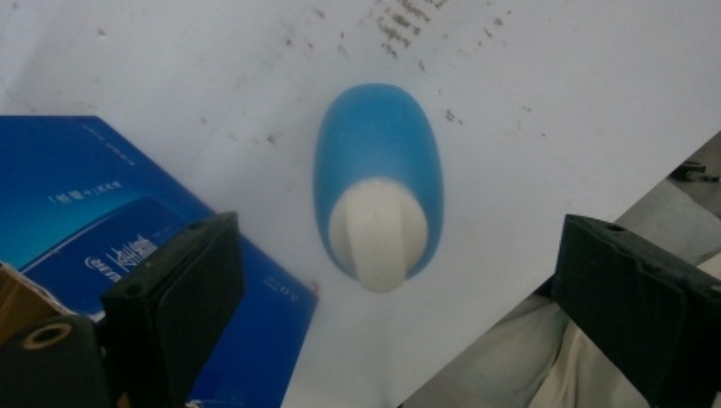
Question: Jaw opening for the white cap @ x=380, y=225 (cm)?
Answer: 3.1

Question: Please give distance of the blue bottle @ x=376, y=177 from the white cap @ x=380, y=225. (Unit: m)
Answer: 0.020

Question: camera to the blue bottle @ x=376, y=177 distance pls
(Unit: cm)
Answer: 12.7

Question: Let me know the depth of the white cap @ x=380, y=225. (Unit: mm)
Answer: 114

